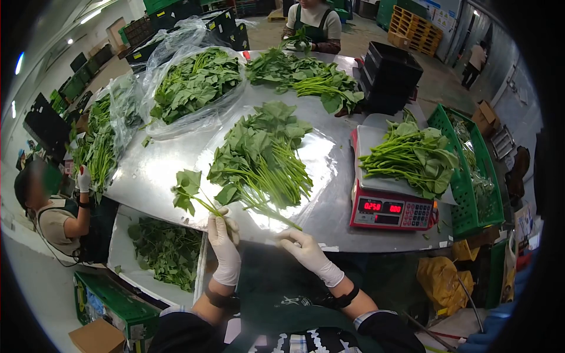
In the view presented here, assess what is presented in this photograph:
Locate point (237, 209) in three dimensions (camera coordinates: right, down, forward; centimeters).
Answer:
(-11.3, 11.2, 55.5)

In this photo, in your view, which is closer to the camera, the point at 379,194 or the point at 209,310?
the point at 209,310

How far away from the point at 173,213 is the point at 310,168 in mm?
492

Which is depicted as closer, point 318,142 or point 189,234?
point 318,142

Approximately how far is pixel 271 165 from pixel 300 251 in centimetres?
25.5

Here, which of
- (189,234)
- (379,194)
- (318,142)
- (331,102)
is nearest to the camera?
(379,194)

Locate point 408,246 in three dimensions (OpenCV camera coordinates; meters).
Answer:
(0.447, 0.238, 0.433)

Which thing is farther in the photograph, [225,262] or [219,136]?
[219,136]

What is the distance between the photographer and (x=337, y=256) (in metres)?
0.543

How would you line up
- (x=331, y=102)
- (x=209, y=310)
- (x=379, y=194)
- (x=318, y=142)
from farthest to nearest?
1. (x=331, y=102)
2. (x=318, y=142)
3. (x=379, y=194)
4. (x=209, y=310)

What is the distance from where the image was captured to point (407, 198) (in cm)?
42.3

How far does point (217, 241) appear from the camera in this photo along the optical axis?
348mm

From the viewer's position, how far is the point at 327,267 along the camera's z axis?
0.351m

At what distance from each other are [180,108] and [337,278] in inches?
32.53

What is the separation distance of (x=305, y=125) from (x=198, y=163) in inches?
16.09

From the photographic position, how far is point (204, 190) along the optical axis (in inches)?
22.48

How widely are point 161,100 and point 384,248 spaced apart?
1021 mm

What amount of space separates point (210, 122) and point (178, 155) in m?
0.190

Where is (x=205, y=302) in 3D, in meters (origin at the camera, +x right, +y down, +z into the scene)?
(-0.156, 0.298, 0.321)

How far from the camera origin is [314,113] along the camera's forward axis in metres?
0.697

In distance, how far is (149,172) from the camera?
622 millimetres

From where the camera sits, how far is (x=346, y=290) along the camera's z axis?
336mm

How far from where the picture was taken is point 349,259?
54.5 centimetres
